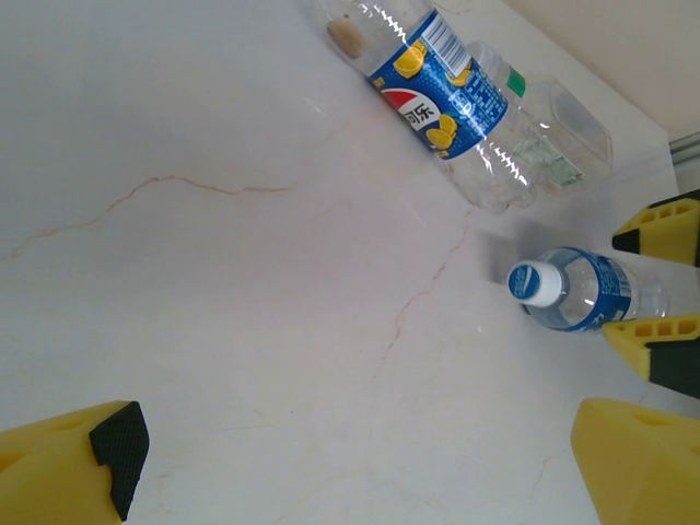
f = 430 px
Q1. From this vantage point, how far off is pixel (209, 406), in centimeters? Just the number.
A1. 19.4

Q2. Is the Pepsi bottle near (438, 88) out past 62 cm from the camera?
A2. Nope

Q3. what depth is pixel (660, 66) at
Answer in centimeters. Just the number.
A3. 52.9

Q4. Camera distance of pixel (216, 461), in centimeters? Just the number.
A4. 19.0

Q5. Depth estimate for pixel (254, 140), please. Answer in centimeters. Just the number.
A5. 23.8

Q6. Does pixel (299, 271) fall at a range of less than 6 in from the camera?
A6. Nope

